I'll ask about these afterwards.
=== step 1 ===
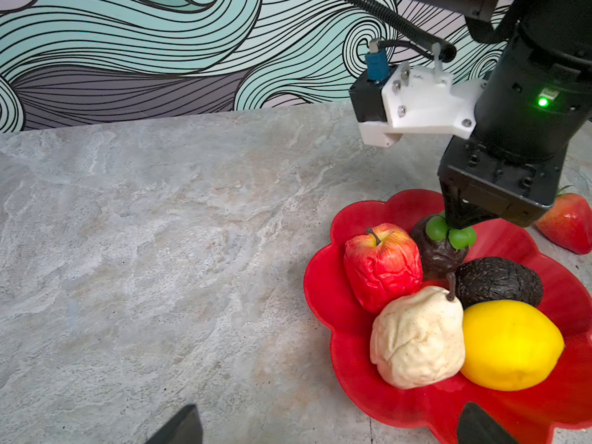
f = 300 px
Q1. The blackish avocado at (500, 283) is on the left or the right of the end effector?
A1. To center on the blackish avocado at (500, 283), the arm must translate right.

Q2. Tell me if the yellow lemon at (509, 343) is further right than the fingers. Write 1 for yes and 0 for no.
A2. 1

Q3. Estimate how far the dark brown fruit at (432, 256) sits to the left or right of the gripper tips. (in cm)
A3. The left-right offset of the dark brown fruit at (432, 256) with respect to the end effector is 10.4 centimetres to the right.

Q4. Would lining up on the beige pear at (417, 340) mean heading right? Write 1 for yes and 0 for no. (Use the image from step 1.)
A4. 1

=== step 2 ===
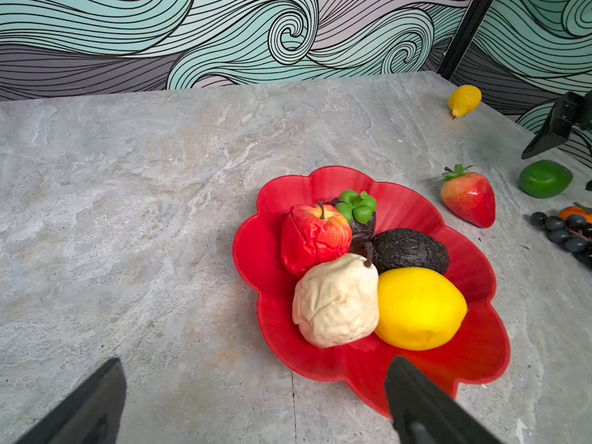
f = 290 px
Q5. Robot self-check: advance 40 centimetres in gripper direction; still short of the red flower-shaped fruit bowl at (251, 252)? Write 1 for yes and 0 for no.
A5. 0

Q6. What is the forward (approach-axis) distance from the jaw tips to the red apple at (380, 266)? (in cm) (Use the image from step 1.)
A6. Depth-wise, along the approach, the red apple at (380, 266) lies in front of the fingers by 16.3 centimetres.

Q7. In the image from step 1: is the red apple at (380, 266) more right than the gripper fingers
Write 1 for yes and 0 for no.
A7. 1

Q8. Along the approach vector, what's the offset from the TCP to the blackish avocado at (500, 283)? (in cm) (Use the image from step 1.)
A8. Along the tool axis, the blackish avocado at (500, 283) sits beyond the tool tip by 16.2 centimetres.

